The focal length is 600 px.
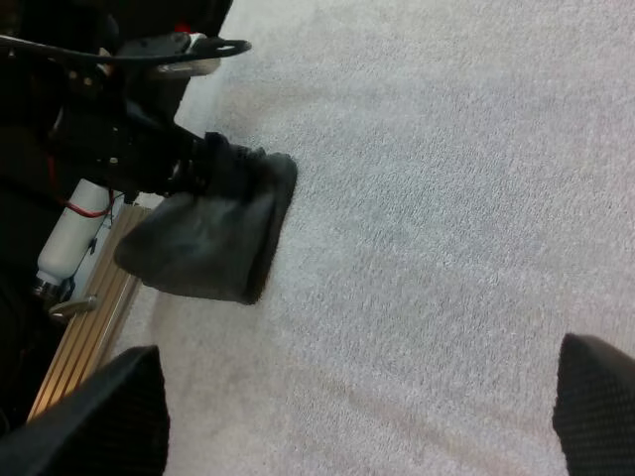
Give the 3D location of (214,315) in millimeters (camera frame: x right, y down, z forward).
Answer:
(-104, 65, 572)

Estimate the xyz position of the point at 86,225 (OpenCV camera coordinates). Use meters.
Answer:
(-0.309, -0.028, 0.791)

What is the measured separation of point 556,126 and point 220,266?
0.29m

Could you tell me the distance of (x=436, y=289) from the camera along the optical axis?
44.2 centimetres

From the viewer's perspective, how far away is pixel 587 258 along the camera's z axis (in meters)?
0.39

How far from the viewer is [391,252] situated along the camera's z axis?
478mm

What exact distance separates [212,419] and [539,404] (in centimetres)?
28.0

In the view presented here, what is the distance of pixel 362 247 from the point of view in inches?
19.54

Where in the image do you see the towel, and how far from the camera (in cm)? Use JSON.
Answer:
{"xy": [213, 233], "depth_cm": 55.1}

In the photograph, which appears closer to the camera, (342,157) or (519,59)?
(519,59)

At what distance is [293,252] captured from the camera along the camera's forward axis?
541 millimetres

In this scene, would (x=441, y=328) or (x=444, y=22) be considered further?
(x=444, y=22)

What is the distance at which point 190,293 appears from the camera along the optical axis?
0.57 metres

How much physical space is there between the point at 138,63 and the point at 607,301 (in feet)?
1.14

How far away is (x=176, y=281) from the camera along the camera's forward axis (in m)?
0.56

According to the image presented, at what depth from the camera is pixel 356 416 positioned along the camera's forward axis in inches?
17.43

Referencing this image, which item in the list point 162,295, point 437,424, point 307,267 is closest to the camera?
point 437,424

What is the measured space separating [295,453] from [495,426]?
6.26 inches

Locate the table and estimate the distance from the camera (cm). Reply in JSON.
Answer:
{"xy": [84, 347], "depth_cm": 66.2}
